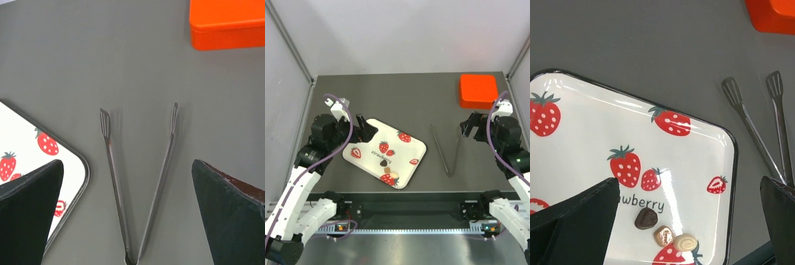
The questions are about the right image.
Suppose you drive the end effector forward by 10 inches. Would you still come up short of the tray near <589, 145>? Write 1 for yes and 0 for no. Answer: 0
Give the lateral move that would center the gripper on the tray near <589, 145>. [inches] Answer: left by 5.7 inches
